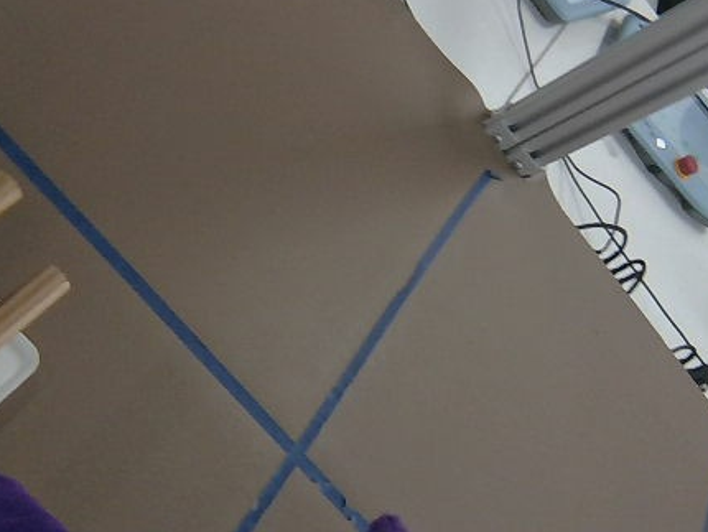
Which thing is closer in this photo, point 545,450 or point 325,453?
point 325,453

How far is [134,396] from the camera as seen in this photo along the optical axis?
45.3cm

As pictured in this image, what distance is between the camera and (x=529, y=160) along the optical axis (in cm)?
72.2

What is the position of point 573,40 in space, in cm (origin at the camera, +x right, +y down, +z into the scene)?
(31.6, -32.5, 110.3)

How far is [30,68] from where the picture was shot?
1.546 feet

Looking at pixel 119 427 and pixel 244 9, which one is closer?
pixel 119 427

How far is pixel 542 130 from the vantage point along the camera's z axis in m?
0.695

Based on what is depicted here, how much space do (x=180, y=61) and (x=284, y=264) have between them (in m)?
0.163

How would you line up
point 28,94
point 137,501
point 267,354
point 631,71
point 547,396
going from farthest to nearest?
point 547,396 → point 631,71 → point 267,354 → point 28,94 → point 137,501

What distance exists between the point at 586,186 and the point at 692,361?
25.0 cm

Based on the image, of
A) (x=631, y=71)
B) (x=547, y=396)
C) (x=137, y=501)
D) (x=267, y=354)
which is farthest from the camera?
(x=547, y=396)

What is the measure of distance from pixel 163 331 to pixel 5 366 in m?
0.096

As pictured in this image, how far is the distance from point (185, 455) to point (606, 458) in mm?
413

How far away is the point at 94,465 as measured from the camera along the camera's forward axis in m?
0.428

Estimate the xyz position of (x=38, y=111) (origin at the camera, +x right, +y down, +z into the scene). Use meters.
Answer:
(-0.195, -0.096, 0.467)

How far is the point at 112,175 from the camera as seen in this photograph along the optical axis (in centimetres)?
48.5

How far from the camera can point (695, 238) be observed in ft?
3.719

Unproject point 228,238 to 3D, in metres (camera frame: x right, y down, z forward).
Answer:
(-0.087, -0.019, 0.525)

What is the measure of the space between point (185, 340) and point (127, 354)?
0.129 feet

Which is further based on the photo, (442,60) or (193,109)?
(442,60)

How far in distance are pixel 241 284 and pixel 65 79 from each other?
0.174 metres

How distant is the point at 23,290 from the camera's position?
33.0cm

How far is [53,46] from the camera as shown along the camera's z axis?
48.5 cm
